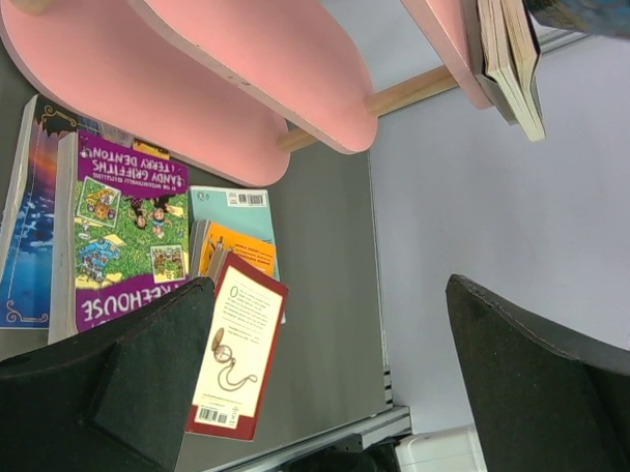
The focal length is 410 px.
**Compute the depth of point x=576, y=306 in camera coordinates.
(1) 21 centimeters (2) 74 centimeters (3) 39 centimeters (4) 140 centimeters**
2

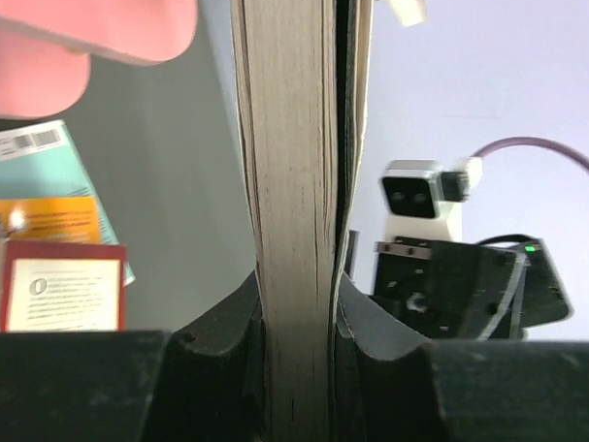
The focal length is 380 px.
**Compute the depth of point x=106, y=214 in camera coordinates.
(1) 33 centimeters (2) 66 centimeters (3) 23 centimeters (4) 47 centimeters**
4

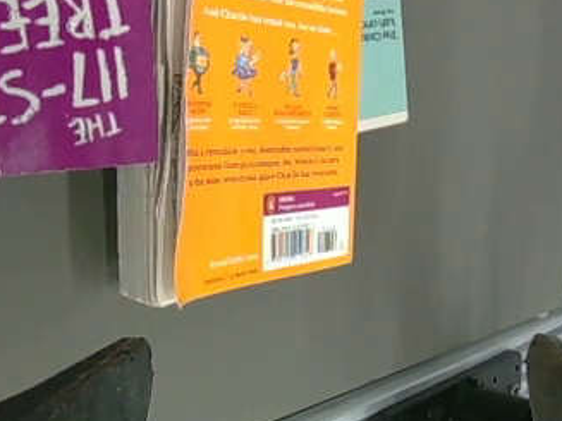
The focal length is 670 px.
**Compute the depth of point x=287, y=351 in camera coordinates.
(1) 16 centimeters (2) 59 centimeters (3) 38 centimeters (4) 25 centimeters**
3

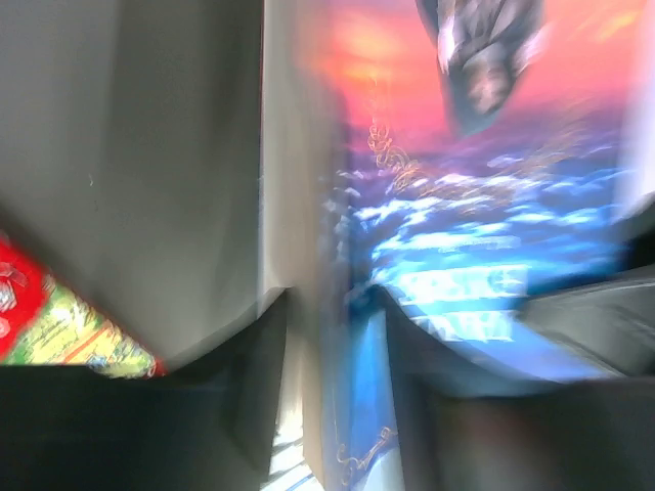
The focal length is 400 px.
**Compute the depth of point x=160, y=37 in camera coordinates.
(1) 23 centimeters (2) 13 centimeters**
2

